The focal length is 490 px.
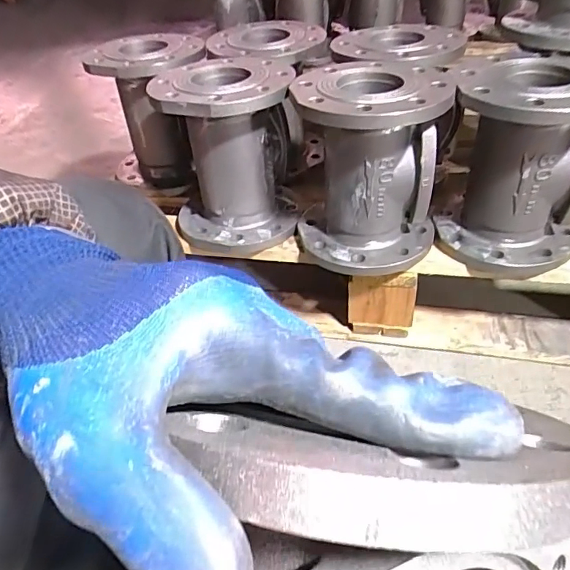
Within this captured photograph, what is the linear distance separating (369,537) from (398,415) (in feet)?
0.108

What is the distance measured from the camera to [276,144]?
0.713 metres

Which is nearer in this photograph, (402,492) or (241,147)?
(402,492)

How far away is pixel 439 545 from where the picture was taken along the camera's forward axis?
0.386 ft

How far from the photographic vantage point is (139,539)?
0.371 ft

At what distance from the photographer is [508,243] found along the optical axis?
2.114 ft

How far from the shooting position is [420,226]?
69.3 cm

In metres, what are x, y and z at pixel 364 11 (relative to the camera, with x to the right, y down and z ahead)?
(0.212, -0.722, 1.298)

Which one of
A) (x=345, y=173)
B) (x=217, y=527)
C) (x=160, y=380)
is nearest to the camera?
(x=217, y=527)

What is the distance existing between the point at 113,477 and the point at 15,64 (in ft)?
8.357

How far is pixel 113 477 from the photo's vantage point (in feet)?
0.389

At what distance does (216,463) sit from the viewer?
126 mm

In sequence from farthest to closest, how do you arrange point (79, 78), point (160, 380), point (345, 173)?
point (79, 78)
point (345, 173)
point (160, 380)

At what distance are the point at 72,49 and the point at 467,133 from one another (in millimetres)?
1995

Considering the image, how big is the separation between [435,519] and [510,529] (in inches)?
0.79

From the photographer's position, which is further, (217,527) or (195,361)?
(195,361)

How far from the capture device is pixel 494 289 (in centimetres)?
86.7

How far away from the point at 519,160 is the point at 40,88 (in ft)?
6.691

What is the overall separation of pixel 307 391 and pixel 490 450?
5.4 centimetres

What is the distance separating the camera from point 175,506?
114mm

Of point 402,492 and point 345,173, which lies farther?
point 345,173

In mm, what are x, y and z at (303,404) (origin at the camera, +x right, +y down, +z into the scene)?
(5, 34, 140)

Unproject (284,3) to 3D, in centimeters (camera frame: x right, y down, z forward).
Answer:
(-0.2, -73.9, 129.1)
